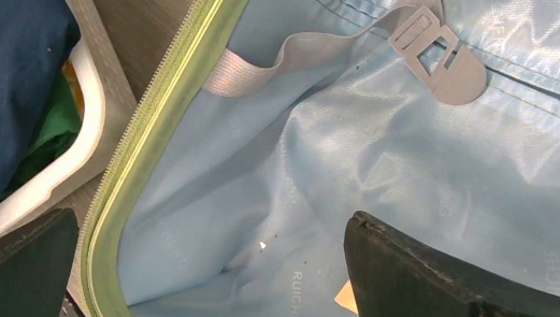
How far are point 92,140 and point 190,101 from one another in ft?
0.22

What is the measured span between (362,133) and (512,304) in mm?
203

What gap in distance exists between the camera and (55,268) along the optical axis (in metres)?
0.12

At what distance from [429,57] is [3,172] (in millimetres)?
253

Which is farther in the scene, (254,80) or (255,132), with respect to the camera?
(255,132)

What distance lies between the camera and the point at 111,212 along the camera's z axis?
0.22 meters

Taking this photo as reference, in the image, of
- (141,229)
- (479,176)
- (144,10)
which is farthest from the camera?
(144,10)

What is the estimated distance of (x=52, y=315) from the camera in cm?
12.2

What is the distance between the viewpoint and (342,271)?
293 millimetres

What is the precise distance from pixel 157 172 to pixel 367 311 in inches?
5.41

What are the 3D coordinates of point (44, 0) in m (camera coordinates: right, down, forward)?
(-0.127, -0.086, 0.237)

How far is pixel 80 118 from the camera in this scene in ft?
0.86

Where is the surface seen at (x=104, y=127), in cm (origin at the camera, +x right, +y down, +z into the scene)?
(-9.9, -1.8, 25.1)

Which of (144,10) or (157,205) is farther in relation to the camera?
(144,10)

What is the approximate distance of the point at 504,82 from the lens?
271mm

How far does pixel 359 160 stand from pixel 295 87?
56 mm

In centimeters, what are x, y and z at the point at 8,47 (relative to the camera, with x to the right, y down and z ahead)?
(-15.1, -6.2, 24.1)

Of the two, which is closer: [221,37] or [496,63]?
[221,37]

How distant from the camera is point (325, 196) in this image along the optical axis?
0.29m

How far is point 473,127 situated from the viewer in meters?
0.28

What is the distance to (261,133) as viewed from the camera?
278 mm

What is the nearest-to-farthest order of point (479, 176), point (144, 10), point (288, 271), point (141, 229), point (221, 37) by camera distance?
point (221, 37) < point (141, 229) < point (479, 176) < point (288, 271) < point (144, 10)

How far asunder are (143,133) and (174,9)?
181mm
